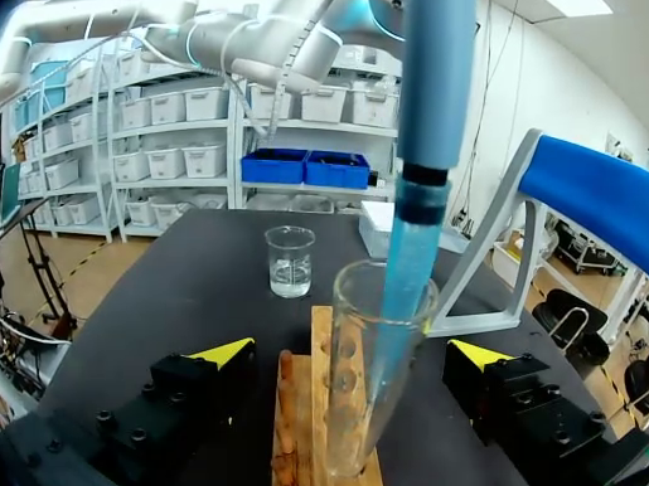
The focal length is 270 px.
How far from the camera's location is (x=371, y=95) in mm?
1421

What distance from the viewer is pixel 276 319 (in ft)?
1.06

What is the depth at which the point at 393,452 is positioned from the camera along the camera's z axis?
17.2 centimetres

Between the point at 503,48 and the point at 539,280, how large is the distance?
2306mm

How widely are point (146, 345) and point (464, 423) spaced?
363mm

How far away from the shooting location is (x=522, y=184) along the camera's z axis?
0.678ft

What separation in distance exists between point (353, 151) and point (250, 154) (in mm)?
862

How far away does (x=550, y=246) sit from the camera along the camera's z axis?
2.04 meters

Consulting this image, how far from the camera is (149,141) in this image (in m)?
1.93

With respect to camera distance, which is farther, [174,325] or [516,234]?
[516,234]

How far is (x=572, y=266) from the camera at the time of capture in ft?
6.79

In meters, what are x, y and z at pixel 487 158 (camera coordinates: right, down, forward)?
(1.568, -0.857, 2.159)

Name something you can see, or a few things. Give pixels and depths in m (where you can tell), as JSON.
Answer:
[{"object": "rack", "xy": [323, 472], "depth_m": 0.100}, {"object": "clear test tube", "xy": [361, 397]}]

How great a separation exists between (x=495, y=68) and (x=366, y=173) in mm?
1828

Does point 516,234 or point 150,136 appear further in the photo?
point 150,136

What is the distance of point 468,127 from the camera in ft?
6.67

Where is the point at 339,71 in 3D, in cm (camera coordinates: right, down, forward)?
(7.3, -119.1, 156.3)

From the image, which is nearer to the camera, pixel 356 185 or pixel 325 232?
pixel 325 232
